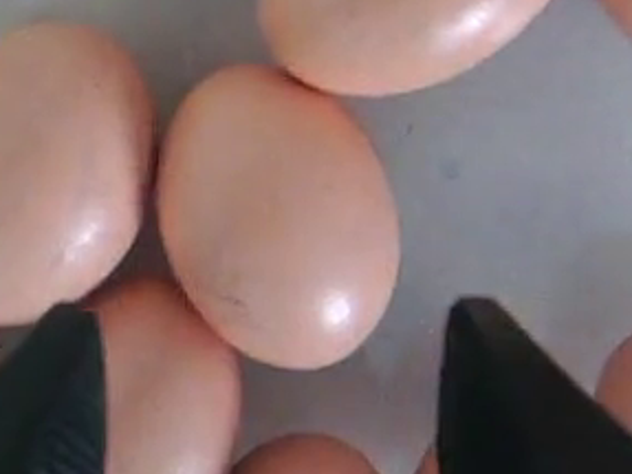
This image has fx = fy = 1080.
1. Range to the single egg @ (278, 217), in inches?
~6.9 in
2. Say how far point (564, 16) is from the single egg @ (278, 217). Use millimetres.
~79 mm
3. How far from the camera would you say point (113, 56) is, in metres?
~0.190 m
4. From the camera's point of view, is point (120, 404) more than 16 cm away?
no
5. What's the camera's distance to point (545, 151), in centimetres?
~22.6 cm
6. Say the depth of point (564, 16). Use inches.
~8.4 in
